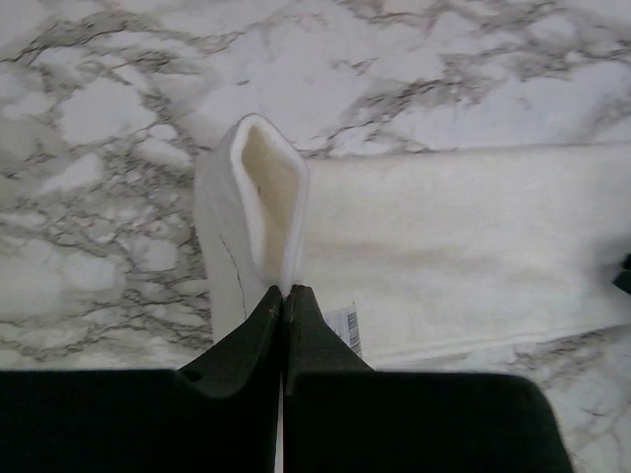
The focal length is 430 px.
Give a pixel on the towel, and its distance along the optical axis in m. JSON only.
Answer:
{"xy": [266, 211], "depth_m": 0.165}

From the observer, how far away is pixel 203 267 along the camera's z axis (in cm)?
28.9

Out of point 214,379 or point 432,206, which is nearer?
point 214,379

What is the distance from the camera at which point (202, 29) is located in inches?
11.16

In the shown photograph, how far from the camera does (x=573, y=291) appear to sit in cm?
34.7

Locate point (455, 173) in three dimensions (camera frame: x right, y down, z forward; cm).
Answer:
(10.5, -4.7, 32.3)

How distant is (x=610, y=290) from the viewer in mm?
358

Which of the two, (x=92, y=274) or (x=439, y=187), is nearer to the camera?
(x=92, y=274)

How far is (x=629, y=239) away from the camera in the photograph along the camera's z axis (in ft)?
1.19

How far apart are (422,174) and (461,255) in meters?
0.07

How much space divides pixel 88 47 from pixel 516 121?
1.025ft

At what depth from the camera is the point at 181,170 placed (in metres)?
0.28

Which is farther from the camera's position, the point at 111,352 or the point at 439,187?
the point at 439,187

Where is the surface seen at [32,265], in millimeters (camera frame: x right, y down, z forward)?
(-179, 18, 265)

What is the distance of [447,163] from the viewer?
32.3cm

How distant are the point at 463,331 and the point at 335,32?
241mm

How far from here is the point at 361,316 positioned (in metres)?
0.31

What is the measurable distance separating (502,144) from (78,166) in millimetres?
307
